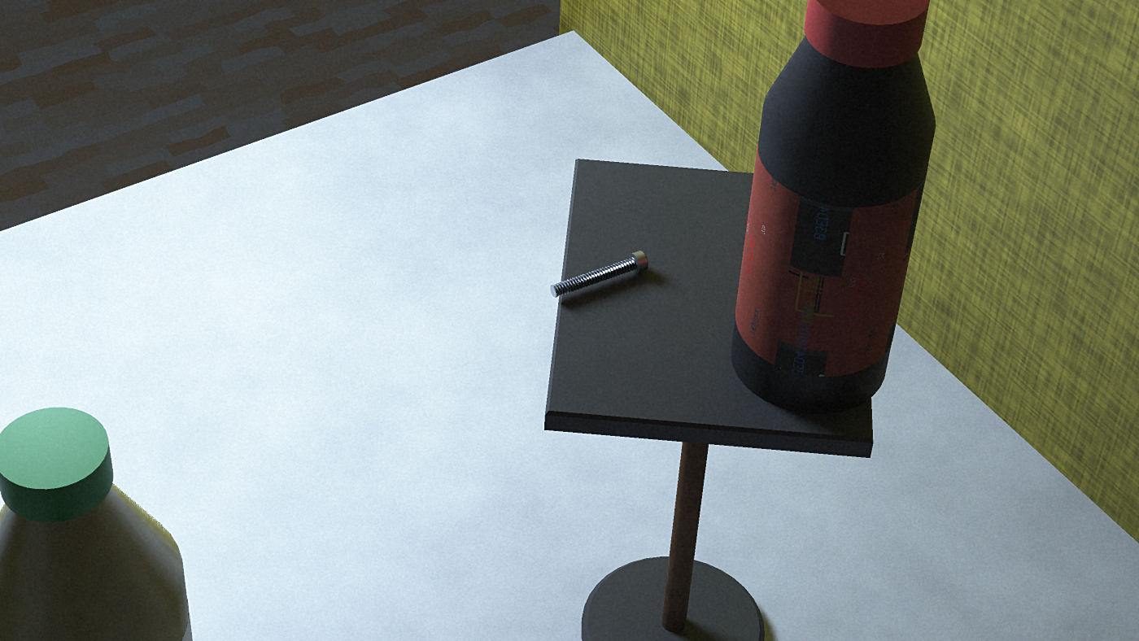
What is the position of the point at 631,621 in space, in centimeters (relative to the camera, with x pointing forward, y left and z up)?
(74.2, -2.2, -10.6)

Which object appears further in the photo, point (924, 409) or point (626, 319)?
point (924, 409)

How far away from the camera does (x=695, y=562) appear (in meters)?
0.763

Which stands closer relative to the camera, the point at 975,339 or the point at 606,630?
the point at 606,630

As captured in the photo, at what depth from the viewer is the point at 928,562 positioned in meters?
0.778

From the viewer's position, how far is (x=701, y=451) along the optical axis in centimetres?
67.7

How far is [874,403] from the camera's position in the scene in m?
0.838

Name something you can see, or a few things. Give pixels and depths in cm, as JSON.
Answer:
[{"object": "bottle", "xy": [834, 207], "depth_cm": 54.6}]

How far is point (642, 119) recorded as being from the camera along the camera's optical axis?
0.966 meters

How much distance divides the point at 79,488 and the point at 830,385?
0.206 meters

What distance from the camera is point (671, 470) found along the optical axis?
80.7cm

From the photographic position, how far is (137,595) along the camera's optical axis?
0.579 meters

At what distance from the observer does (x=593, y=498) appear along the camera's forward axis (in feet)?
2.606

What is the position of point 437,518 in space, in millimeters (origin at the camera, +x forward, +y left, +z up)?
(784, 49, -73)

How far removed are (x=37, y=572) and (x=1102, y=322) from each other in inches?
15.50

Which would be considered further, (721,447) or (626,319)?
(721,447)

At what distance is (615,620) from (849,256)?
9.01 inches

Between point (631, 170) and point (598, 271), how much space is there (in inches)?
2.19
